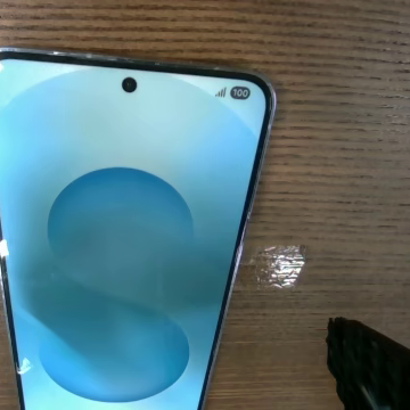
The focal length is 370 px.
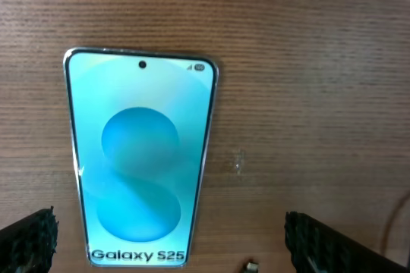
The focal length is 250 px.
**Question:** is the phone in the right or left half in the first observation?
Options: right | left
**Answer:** left

